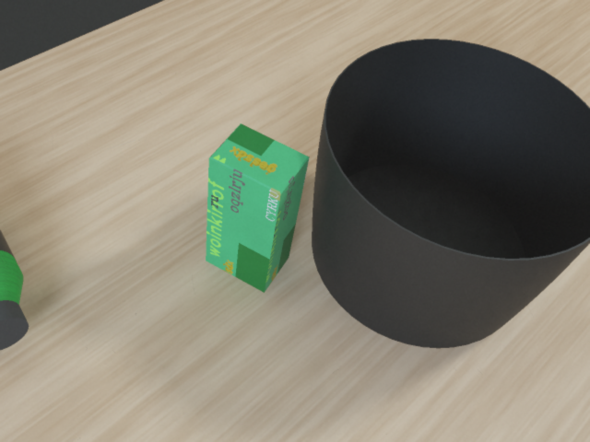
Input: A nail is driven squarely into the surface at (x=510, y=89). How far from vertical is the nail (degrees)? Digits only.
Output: 87
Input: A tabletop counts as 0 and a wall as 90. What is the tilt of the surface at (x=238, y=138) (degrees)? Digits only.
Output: 0
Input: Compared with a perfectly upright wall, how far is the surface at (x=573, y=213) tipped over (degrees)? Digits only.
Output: 5
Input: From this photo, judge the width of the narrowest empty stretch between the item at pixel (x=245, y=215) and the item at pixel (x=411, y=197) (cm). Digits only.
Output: 0.8
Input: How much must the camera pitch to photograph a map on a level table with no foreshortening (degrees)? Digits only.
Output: 38
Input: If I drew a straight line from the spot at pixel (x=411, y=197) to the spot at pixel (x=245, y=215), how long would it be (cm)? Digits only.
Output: 16.2
